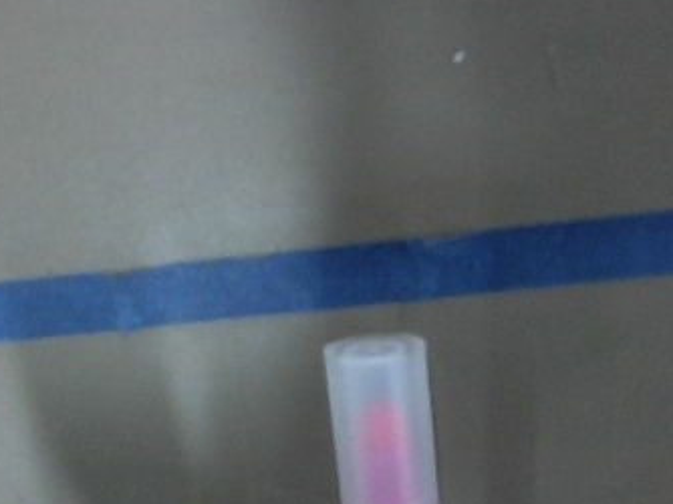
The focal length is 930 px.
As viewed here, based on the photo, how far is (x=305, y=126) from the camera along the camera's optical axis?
146 millimetres

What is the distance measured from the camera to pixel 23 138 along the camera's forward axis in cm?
14.7

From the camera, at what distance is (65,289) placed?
15.1 cm

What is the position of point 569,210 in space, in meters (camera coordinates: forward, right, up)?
(0.146, 0.036, 0.006)

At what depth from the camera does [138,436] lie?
154 millimetres

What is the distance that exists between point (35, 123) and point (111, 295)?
30 mm

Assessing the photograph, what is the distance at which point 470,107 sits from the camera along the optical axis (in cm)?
14.5

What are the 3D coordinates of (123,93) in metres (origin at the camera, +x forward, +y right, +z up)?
(0.146, -0.033, 0.025)

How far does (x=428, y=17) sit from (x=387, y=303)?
0.044m

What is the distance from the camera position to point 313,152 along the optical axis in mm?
146

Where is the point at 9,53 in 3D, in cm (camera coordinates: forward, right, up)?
(14.5, -5.1, 3.1)

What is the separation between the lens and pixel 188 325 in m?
0.151

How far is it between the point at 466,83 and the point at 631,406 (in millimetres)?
58

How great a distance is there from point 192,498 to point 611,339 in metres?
0.074

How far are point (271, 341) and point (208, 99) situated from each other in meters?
0.040

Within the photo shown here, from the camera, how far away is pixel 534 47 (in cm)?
14.3

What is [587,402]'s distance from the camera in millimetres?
151

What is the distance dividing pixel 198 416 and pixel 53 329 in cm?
2.8
